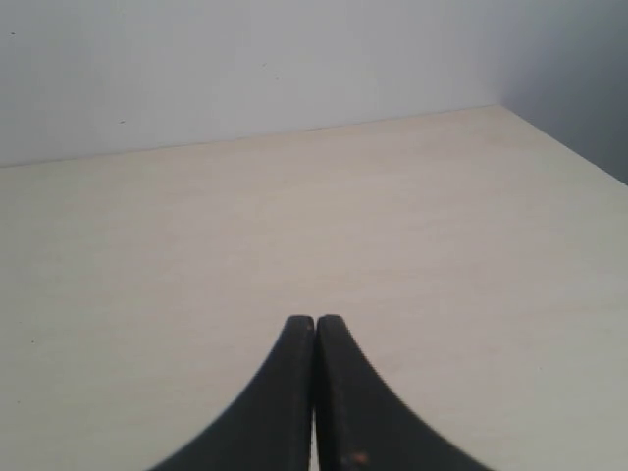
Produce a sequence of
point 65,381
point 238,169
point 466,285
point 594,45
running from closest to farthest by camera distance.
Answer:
1. point 65,381
2. point 466,285
3. point 238,169
4. point 594,45

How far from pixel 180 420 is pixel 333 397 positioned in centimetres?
26.0

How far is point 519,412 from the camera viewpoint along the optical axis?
299 mm

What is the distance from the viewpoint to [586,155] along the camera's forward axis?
2.635 ft

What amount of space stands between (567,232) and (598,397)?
0.618ft

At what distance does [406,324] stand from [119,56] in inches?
18.45

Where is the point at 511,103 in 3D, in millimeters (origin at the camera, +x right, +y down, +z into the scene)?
(293, -167, 718)

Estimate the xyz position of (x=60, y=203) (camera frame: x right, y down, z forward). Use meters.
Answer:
(-0.275, -0.015, 0.533)

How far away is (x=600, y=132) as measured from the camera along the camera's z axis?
0.781 m

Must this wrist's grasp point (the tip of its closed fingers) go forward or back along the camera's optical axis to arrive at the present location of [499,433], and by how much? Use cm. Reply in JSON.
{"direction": "forward", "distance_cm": 16.9}

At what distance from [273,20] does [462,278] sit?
386 millimetres

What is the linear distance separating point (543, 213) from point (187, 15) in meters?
0.452

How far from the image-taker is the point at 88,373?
339 millimetres

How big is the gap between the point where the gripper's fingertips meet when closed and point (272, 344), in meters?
0.245

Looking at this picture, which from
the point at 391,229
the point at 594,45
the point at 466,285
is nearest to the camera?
the point at 466,285

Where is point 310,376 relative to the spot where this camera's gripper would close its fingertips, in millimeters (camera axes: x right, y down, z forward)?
(0, -1, -26)

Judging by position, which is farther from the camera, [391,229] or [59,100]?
[59,100]

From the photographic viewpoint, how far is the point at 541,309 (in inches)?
14.65

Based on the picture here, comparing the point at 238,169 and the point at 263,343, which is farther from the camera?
the point at 238,169

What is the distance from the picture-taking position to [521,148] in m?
0.604

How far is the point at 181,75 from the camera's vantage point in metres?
0.615

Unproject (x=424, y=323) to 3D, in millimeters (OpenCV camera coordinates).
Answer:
(84, 80, 364)

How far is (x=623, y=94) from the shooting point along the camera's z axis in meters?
0.744

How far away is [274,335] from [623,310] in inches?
10.41

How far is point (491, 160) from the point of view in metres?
0.582

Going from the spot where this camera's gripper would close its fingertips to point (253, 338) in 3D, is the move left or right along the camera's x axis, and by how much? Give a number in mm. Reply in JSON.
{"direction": "left", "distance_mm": 43}
